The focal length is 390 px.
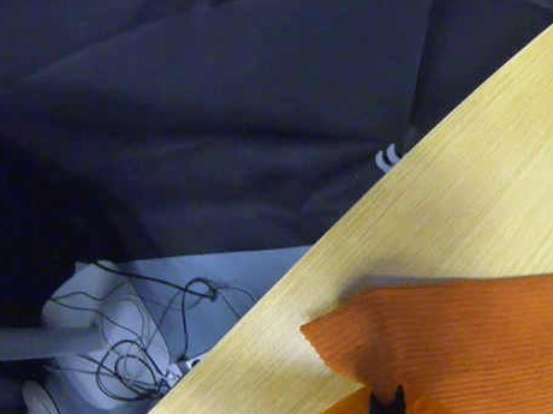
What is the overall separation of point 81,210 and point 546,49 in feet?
3.222

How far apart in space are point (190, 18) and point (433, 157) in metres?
0.394

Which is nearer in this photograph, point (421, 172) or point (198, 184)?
point (421, 172)

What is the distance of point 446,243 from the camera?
0.500ft

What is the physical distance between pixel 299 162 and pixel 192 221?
0.347 meters

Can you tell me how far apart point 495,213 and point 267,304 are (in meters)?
0.112

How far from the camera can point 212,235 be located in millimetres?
969

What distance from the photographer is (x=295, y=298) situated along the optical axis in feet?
0.509

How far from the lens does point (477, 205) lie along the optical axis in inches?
6.10

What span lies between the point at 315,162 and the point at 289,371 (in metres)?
0.637

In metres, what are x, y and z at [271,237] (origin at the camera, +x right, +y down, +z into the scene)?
(-0.015, 0.084, 0.959)

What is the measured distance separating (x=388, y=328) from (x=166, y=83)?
20.13 inches

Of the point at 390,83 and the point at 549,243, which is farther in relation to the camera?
the point at 390,83

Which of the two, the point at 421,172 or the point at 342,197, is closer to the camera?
the point at 421,172

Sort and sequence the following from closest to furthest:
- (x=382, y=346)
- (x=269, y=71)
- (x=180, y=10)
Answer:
(x=382, y=346) < (x=180, y=10) < (x=269, y=71)

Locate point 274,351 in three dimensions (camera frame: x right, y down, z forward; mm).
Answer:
(-3, 67, 150)

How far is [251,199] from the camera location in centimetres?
87.8

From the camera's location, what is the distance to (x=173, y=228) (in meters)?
0.955

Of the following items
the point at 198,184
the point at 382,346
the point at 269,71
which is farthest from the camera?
the point at 198,184

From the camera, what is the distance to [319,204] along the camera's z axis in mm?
867

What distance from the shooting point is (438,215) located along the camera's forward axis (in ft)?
0.514

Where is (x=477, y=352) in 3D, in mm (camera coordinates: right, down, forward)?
(80, 69, 132)

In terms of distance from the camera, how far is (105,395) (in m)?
0.831
